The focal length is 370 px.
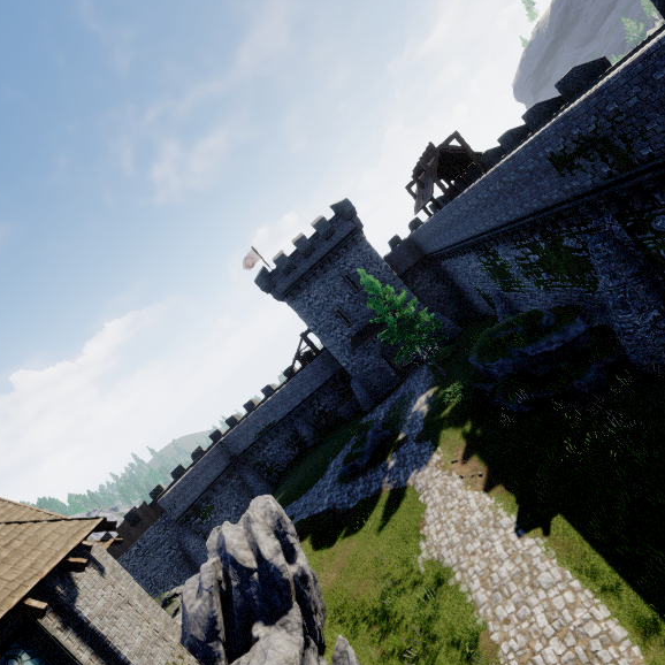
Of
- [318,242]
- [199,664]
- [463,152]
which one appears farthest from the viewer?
[318,242]

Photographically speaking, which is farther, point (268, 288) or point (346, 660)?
point (268, 288)

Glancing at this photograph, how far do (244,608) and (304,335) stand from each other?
29081 mm

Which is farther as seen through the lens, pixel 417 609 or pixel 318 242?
pixel 318 242

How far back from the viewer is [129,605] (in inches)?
430

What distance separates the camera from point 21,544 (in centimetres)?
994

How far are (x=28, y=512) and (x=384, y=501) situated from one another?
640 inches

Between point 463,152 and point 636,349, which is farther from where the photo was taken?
point 463,152

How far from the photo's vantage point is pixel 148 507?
1432 inches

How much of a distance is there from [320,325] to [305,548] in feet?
66.5

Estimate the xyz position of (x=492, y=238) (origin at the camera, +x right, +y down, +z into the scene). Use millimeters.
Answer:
(9773, -5717, 22292)

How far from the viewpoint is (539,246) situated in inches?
739

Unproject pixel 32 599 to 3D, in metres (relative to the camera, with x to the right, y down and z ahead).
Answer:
(-7.05, 6.29, 8.76)

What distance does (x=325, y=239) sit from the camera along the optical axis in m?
34.8

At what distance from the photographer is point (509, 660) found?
10029mm

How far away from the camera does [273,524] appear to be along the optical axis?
1505 cm

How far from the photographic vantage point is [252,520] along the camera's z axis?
14.5 metres

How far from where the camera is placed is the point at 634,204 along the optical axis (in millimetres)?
11688

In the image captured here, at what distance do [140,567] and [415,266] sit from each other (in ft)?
128

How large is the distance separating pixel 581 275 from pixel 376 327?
2006 cm

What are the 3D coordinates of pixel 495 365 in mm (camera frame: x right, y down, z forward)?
(8888, 1769, 20081)

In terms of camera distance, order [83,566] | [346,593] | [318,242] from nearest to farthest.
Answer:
1. [83,566]
2. [346,593]
3. [318,242]

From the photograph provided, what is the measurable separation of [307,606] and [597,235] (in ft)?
58.6
